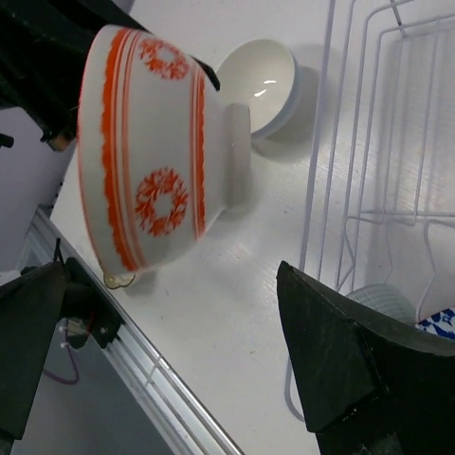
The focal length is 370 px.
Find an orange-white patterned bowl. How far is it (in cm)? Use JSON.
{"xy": [165, 151], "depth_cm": 13.0}
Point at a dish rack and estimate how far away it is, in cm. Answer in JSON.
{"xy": [392, 215], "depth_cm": 37.8}
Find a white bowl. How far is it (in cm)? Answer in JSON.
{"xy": [257, 75], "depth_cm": 46.9}
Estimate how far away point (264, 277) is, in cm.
46.8
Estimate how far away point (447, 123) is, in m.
0.355
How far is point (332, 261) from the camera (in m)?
0.414
